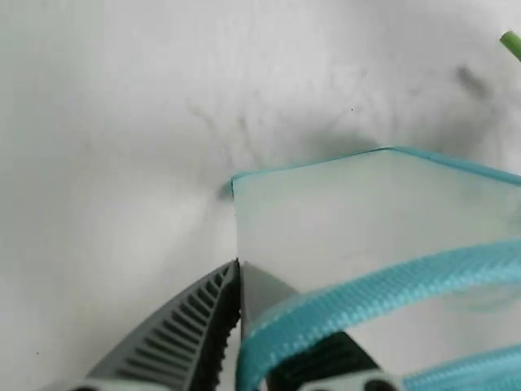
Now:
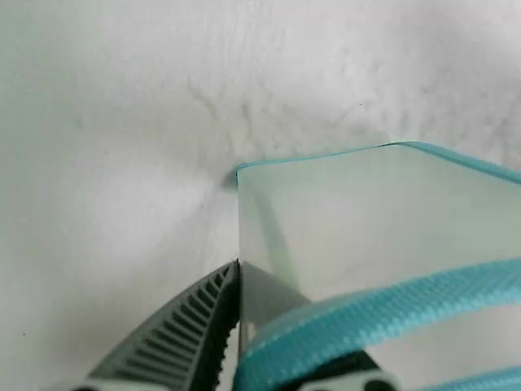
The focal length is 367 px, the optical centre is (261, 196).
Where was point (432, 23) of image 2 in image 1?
[414, 30]
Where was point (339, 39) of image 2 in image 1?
[327, 51]
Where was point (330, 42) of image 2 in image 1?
[318, 55]
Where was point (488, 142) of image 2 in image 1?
[480, 138]
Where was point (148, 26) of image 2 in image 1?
[149, 53]
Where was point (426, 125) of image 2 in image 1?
[418, 125]
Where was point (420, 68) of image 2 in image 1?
[406, 72]
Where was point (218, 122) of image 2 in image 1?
[217, 136]
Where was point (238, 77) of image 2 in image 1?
[233, 93]
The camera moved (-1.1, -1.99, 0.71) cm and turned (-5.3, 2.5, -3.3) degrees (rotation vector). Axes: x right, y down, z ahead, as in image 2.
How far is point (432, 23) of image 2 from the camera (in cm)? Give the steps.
Same point in image 1: (414, 30)
Lens distortion: small
Without the rotation = (414, 30) rotated by (5.3, -2.5, 3.3) degrees = (413, 0)
Disparity in y = 0 - 23 = -23 px
Pixels from centre = 0 - 196 = -196 px
Depth = (focal length × move down - pixels from centre × move ahead) / disparity = (367 × (-1.99) - (-196) × 0.71) / (-23) = (-730.33 - (-139.16)) / (-23) = -591.17 / (-23) = 25.7 cm
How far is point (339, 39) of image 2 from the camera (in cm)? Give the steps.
Same point in image 1: (327, 51)
Lens distortion: small
Without the rotation = (327, 51) rotated by (5.3, -2.5, 3.3) degrees = (322, 15)
Disparity in y = 15 - 39 = -24 px
Pixels from centre = 15 - 196 = -181 px
Depth = (focal length × move down - pixels from centre × move ahead) / disparity = (367 × (-1.99) - (-181) × 0.71) / (-24) = (-730.33 - (-128.51)) / (-24) = -601.82 / (-24) = 25.1 cm
